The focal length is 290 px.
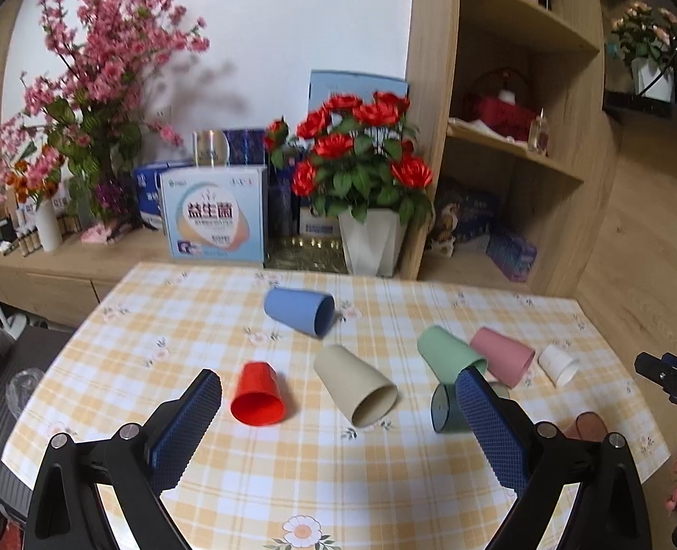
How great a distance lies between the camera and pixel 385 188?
510 millimetres

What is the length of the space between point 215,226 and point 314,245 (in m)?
0.29

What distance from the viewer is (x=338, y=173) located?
0.49 m

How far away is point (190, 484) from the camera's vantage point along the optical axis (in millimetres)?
230

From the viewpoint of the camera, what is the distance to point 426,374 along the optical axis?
41.7cm

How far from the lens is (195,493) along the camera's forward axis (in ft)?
0.73

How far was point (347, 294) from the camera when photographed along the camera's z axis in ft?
1.94

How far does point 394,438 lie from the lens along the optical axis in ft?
1.04

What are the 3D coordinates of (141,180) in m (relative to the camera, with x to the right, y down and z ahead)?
(-0.663, -0.327, 0.785)

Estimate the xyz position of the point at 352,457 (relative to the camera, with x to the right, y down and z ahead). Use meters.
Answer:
(0.017, 0.212, 0.293)

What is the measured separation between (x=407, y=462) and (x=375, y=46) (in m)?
0.98

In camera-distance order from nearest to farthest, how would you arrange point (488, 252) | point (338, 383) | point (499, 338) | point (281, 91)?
point (338, 383) < point (499, 338) < point (281, 91) < point (488, 252)

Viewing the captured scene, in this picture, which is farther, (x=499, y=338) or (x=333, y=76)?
(x=333, y=76)

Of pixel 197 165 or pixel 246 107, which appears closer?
pixel 197 165

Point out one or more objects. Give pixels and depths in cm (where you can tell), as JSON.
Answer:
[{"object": "pink blossom arrangement", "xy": [87, 98]}, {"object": "checked tablecloth", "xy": [339, 482], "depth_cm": 26.3}]

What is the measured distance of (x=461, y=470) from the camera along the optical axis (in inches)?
10.83

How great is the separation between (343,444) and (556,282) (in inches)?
28.02

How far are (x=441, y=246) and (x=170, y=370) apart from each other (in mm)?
760
